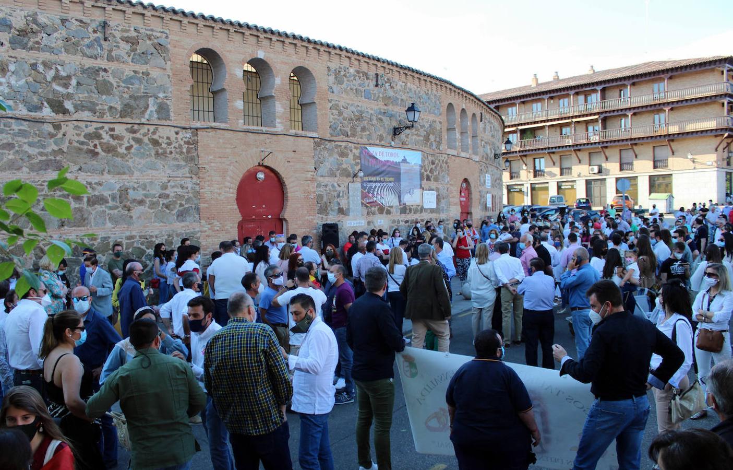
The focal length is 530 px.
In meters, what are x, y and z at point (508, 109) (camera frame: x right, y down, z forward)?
(15.23, -13.36, 56.94)

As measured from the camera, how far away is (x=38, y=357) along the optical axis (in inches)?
204

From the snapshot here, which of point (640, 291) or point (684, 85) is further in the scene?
point (684, 85)

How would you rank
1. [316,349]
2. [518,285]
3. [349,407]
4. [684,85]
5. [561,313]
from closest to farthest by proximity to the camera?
[316,349], [349,407], [518,285], [561,313], [684,85]

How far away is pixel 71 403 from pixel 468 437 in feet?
9.99

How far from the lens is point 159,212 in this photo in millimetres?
13641

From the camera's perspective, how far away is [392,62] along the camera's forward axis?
19109 mm

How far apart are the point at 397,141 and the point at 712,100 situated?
37.8 metres

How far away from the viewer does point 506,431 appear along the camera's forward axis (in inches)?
143

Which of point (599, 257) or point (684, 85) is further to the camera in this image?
point (684, 85)

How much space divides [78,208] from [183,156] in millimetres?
2862

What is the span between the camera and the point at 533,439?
411 centimetres

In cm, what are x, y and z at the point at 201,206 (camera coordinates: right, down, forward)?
(-443, -76, 1430)

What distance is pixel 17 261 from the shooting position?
8.18ft

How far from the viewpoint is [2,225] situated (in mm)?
2533

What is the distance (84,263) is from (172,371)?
7363 millimetres

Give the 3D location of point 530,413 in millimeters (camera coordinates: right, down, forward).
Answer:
(1130, 1229, 3660)

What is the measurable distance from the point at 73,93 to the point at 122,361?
10.1 meters

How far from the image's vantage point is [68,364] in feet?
13.9

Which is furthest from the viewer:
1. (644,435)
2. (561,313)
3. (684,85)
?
(684,85)

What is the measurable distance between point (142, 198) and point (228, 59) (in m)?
4.54

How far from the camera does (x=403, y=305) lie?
959cm

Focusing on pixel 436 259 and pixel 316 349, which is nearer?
pixel 316 349
